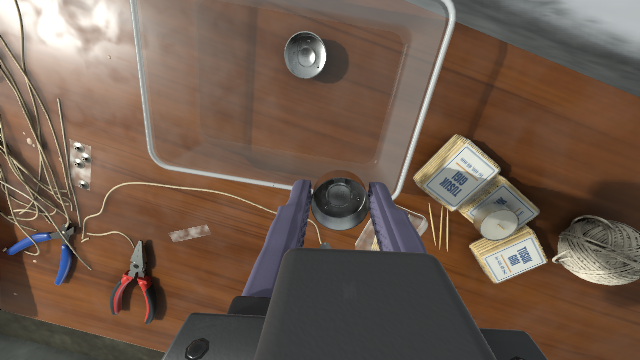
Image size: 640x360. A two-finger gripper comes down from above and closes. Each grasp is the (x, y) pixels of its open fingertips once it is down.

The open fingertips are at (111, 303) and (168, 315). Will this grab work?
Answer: No

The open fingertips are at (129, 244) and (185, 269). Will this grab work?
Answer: No

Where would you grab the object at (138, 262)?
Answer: [[109, 281], [166, 297]]

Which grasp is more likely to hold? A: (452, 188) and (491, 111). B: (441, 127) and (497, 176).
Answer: B

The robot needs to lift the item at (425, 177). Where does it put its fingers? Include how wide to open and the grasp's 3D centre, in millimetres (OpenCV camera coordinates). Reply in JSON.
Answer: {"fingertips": [[416, 189], [463, 131]], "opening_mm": 77, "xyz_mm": [129, -20, 266]}

